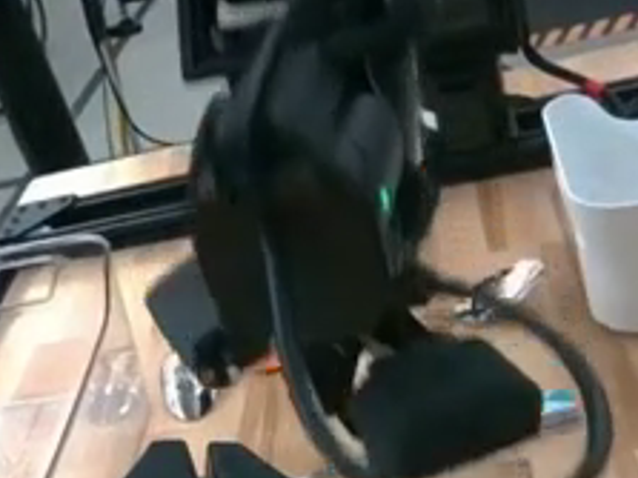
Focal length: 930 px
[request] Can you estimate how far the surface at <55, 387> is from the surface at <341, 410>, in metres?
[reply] Roughly 0.289 m.
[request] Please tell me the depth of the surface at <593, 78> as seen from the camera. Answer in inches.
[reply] Roughly 30.4 in.
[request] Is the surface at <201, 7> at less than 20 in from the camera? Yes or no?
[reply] Yes.
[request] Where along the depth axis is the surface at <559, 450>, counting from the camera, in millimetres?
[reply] Roughly 455 mm.
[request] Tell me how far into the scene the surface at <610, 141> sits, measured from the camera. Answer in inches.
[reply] Roughly 23.4 in.
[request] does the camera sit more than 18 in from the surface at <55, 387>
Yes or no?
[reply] Yes.
